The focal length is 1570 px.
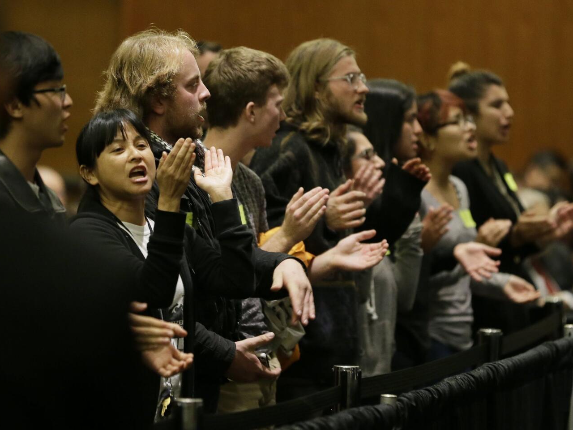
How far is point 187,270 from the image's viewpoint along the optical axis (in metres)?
4.17

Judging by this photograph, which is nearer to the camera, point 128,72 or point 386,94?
point 128,72

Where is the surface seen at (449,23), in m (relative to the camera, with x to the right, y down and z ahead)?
(1.56, -1.83, 15.02)

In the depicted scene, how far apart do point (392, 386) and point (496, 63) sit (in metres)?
11.8

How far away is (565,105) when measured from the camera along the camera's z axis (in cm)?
1700

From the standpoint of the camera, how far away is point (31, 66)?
524cm

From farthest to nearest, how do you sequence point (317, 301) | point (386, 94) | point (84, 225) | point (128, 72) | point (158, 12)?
point (158, 12)
point (386, 94)
point (317, 301)
point (128, 72)
point (84, 225)

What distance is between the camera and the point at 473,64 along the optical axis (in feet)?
50.6

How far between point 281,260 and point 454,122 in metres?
3.37

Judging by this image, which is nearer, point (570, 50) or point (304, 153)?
point (304, 153)

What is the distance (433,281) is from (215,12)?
5.12m

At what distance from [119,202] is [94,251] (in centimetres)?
198

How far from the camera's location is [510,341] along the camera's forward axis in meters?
5.77

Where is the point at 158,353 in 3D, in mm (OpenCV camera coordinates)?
(-271, 294, 3337)

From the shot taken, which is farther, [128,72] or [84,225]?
[128,72]

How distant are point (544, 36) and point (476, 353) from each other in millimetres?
11555

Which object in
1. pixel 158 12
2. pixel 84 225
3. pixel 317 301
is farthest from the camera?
pixel 158 12

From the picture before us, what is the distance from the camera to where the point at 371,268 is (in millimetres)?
6209

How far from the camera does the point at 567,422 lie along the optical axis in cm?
590

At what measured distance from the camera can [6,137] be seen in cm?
525

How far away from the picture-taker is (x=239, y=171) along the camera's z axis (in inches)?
213

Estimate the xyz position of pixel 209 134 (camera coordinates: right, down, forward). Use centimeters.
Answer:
(-27, -28, 541)

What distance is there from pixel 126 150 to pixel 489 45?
38.9 ft
